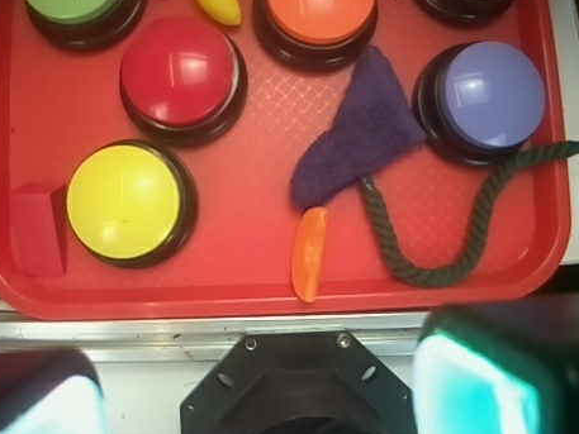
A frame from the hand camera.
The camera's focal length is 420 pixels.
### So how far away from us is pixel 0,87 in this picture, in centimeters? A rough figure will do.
27 centimeters

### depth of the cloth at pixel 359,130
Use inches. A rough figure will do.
11 inches

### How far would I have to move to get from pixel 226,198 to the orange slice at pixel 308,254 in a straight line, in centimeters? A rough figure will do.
7 centimeters

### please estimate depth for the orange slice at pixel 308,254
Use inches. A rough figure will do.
11 inches

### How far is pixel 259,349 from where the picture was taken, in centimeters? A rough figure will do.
26 centimeters

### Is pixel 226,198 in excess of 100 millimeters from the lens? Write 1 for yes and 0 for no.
1

